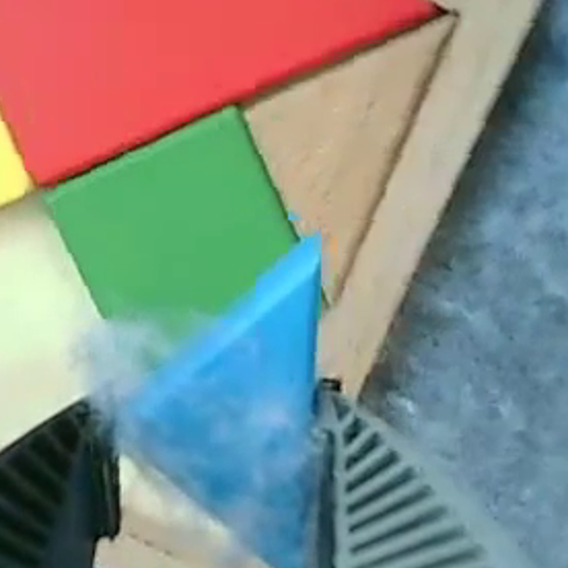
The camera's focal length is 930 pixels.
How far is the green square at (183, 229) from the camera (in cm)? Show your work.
Real span ≈ 3.7 cm
Edges: (80, 277), (276, 187)
Apparent span = √((276 − 80)² + (277 − 187)²) = 216 px
Depth = focal length × real span ÷ apparent span = 930 × 3.7 ÷ 216 = 15.9 cm
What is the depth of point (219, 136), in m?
0.148
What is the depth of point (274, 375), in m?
0.113
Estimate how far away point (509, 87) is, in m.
0.147
